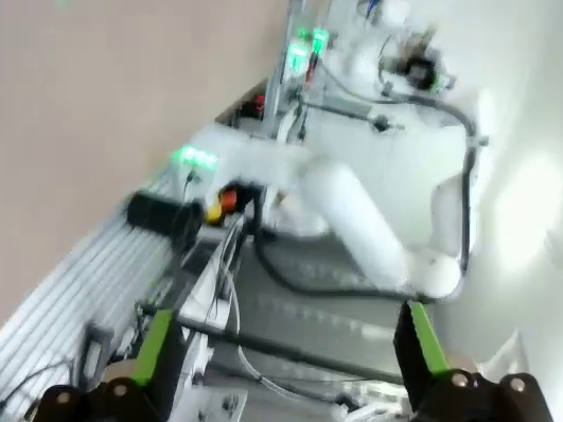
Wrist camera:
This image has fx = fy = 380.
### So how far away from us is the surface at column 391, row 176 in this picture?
111 inches

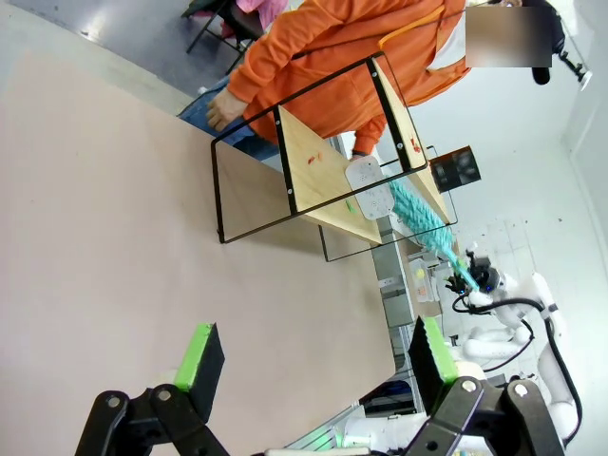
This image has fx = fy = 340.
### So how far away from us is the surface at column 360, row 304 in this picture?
40 inches

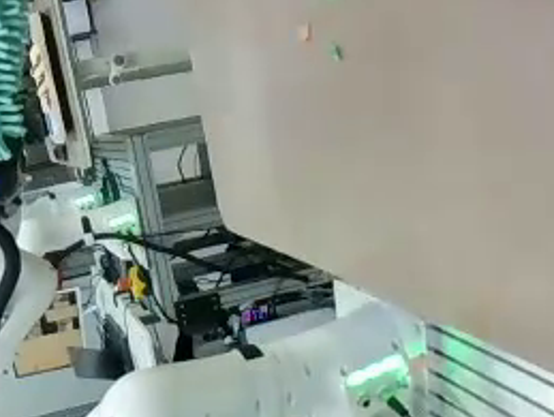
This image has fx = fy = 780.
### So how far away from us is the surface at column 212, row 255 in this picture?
104 inches

